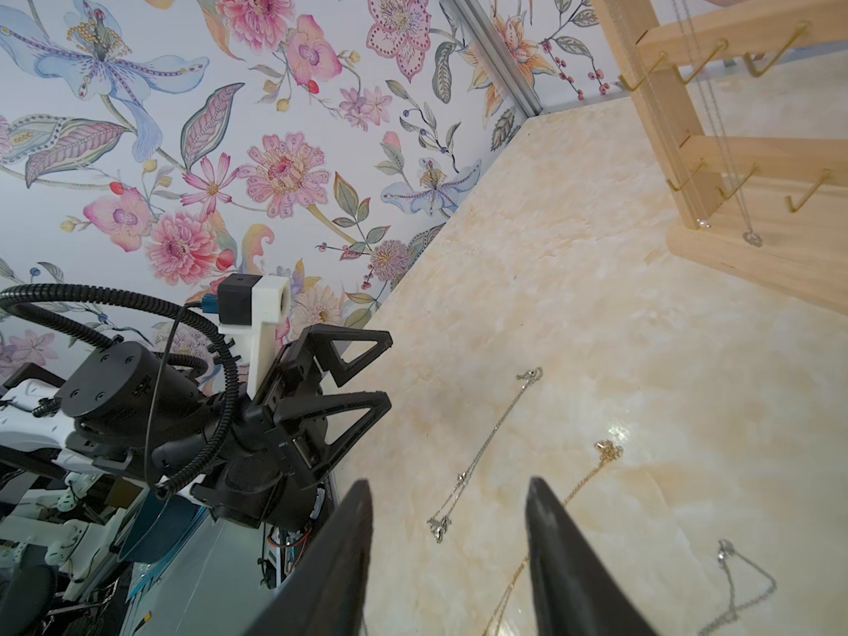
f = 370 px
If I wanted my jaws lined up with the hook at pixel (803,25), how far would I slide sideways? Give it in cm.
Answer:
right by 17.0
How far should the end effector advance along its axis to be level with the hook at pixel (803,25)? Give it in cm.
Answer:
15.0
Looking at the wrist camera feed, what's the up/down separation between the hook at pixel (803,25) and the gripper's pointing line? Give it in cm.
Answer:
up by 11.7
